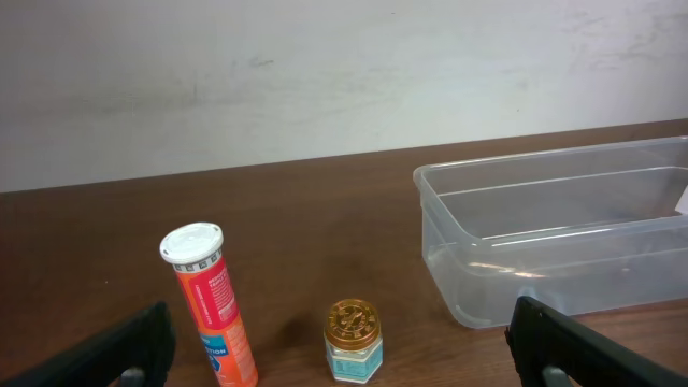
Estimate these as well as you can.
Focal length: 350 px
- Which is positioned farther from the gripper's fingertips, the white cap at (191, 242) or the small gold-lidded jar?
= small gold-lidded jar
- If the white cap at (191, 242) had to go to where the container at (570, 247) is, what would the move be in the camera's left/right, up/down and forward/back directions? Measure in millimeters. A rough figure will do. Count left and down and forward as positive.
= [-255, 13, 62]
